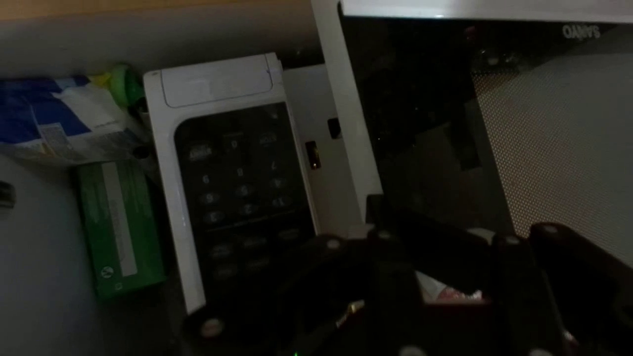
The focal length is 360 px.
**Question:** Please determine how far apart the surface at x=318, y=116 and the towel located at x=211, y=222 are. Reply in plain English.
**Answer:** I can't spot any towel.

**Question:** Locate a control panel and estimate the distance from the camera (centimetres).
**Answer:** x=242, y=188, 24.8 centimeters

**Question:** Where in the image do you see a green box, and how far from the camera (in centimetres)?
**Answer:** x=121, y=228, 38.3 centimeters

